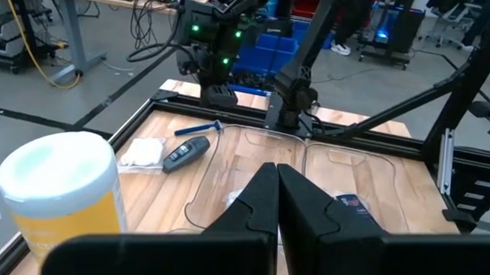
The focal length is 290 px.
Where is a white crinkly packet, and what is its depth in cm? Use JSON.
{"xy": [142, 154], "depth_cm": 62.8}
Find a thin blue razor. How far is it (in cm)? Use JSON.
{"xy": [187, 130], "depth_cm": 72.1}
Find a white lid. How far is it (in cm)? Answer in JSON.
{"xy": [60, 199], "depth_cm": 27.5}
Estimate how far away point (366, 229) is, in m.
0.06
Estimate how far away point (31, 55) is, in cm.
242.4
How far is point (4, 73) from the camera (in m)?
2.50
